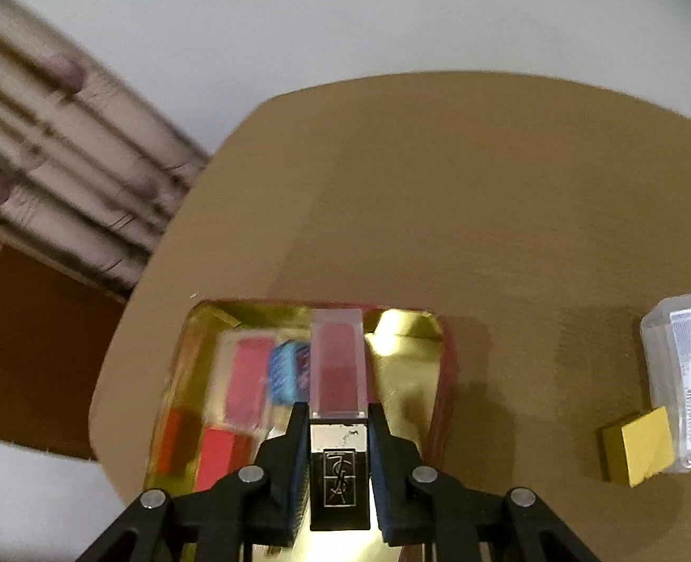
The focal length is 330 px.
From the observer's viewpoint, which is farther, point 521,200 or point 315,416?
point 521,200

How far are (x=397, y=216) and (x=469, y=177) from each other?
0.082 m

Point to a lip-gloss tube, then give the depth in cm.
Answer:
(339, 377), 10.9 cm

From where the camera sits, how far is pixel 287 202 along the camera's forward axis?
1.141 ft

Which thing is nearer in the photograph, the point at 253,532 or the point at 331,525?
the point at 253,532

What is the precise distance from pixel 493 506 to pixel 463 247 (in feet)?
0.683

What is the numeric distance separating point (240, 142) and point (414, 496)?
55.1 centimetres

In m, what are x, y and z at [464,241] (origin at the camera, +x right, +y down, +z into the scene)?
(0.094, -0.033, 0.246)

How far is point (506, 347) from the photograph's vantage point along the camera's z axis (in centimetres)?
19.2

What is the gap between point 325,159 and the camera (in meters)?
0.372

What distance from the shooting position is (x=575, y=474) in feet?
0.433

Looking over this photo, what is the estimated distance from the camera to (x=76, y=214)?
1.829 ft

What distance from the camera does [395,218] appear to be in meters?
0.283

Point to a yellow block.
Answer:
(638, 453)

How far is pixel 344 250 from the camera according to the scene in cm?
28.2

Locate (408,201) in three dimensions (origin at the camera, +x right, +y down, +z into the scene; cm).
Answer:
(5.7, -7.4, 28.9)

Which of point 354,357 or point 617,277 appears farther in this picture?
point 617,277

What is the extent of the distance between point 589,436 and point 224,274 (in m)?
0.345

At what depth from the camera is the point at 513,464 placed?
15.2 cm
